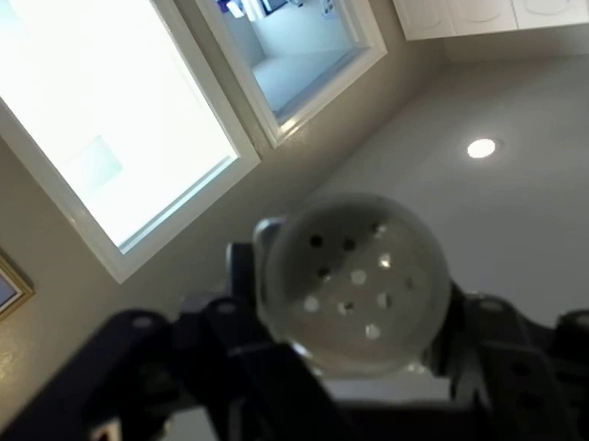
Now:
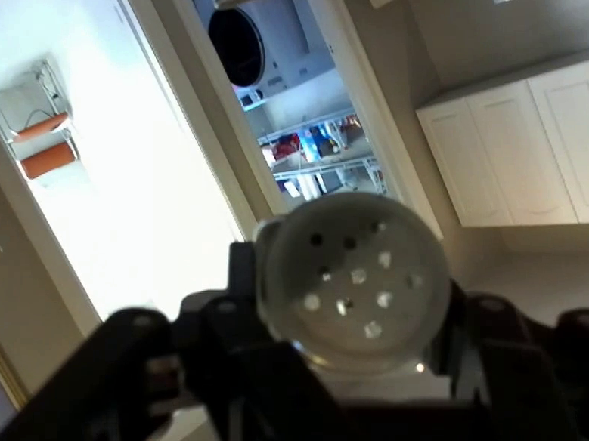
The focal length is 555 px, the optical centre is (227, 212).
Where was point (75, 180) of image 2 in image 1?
[0, 12]
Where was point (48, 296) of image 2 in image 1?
out of view
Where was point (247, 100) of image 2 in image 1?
out of view
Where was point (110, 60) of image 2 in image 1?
out of view
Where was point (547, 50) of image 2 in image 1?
out of view
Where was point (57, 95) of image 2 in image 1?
out of view
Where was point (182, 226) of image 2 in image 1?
[122, 58]
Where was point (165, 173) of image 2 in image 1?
[97, 0]
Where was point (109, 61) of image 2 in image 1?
out of view
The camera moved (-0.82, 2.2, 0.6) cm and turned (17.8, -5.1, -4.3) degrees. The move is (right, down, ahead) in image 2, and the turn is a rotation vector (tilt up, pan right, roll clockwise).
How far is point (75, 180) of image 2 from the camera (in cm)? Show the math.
In image 1: (0, 12)
Lens distortion: small
With the camera's turn undone = (0, 12) rotated by (-17.8, 5.1, 4.3) degrees = (76, 182)
Disparity in y = 182 − 180 = 2 px, too small to triangulate
Estimated depth ≈ 336.2 cm
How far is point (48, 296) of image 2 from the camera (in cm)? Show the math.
In image 1: out of view, so can't triangulate
Estimated depth ≈ 210.5 cm
